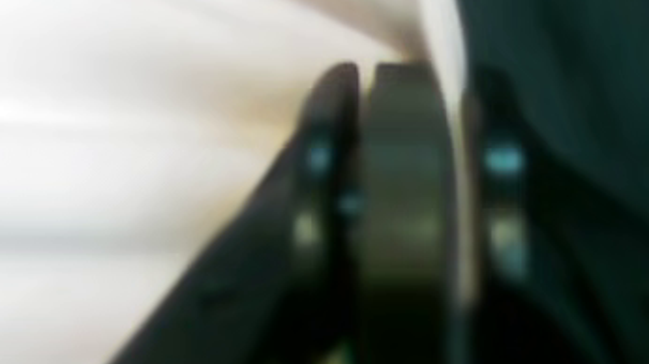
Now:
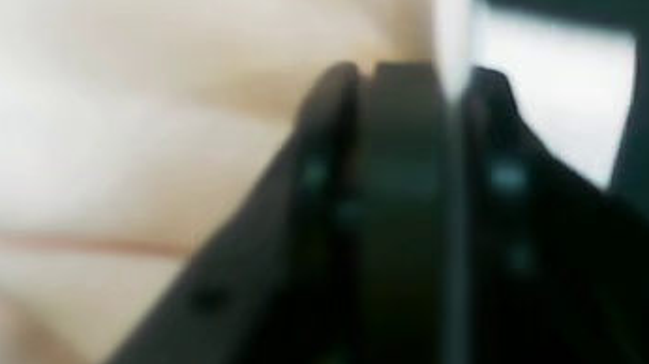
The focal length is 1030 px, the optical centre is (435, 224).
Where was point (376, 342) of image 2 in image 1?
on the gripper
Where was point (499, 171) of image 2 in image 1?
on the gripper
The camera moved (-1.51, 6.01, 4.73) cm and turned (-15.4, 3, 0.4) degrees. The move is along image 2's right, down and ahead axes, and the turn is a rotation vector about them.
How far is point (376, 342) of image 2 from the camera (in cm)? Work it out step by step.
Same point in image 1: it moves with the camera, so can't triangulate
Depth by eye ≈ 9.2 cm
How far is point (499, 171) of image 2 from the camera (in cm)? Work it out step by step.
Same point in image 1: it moves with the camera, so can't triangulate
Depth by eye ≈ 9.4 cm
